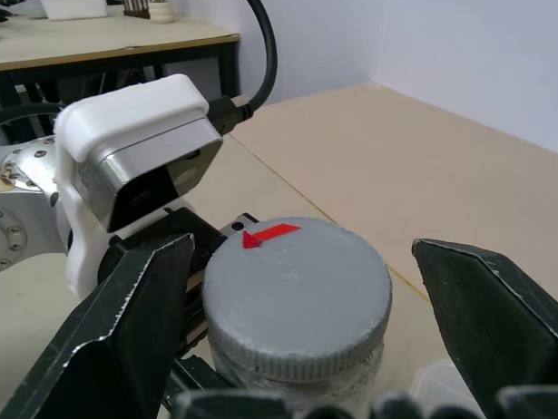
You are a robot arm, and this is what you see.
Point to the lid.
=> x=298, y=290
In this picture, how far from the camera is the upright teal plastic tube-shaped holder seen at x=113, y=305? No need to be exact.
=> I can't tell, because I don't see any upright teal plastic tube-shaped holder.
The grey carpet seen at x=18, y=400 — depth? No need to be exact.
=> The camera can't see the grey carpet from here.
